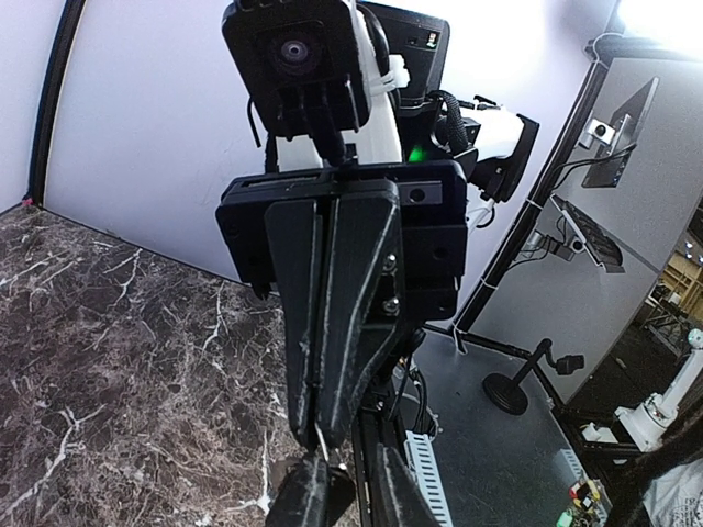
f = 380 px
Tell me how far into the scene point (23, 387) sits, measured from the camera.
11.9 in.
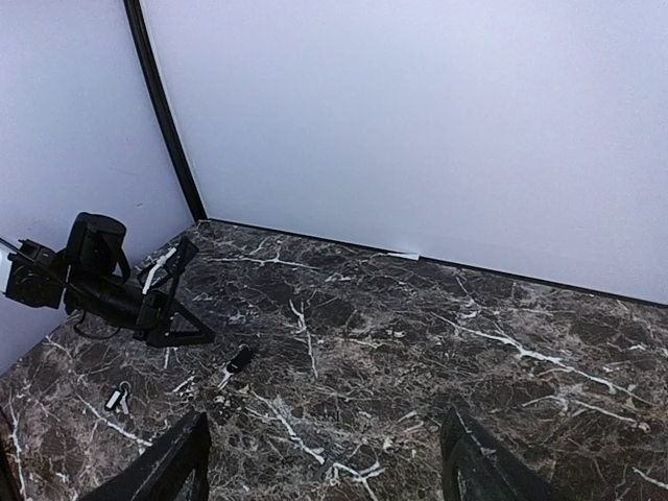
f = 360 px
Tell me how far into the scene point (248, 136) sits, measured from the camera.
28.3 in.
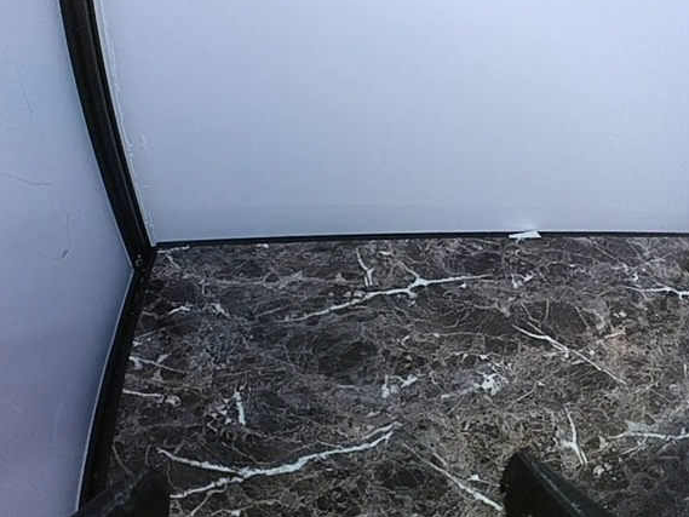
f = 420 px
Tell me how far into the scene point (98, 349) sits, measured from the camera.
17.1 in.
